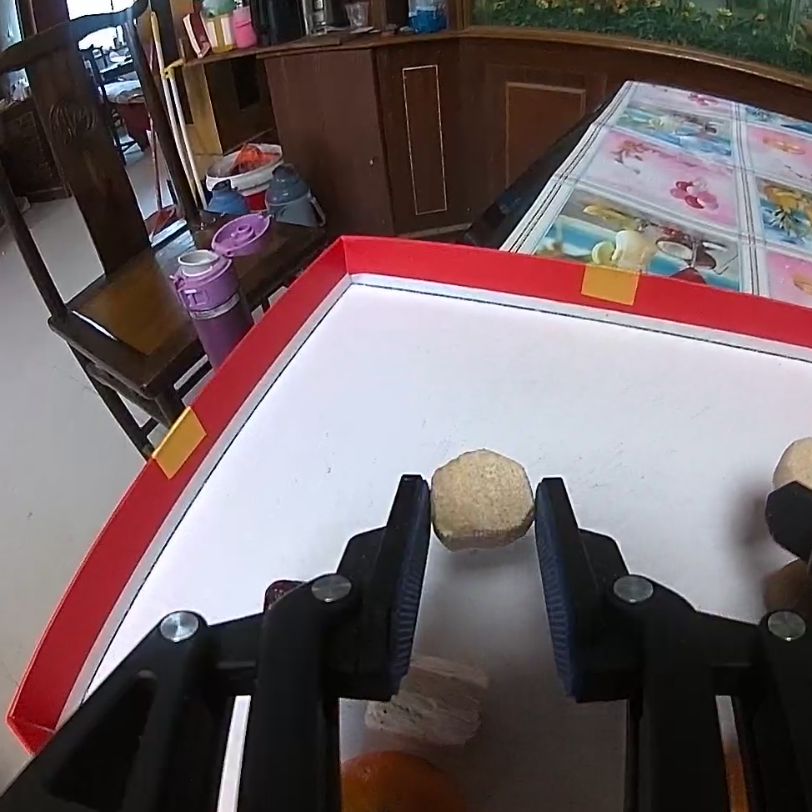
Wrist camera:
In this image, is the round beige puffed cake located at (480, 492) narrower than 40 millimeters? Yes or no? Yes.
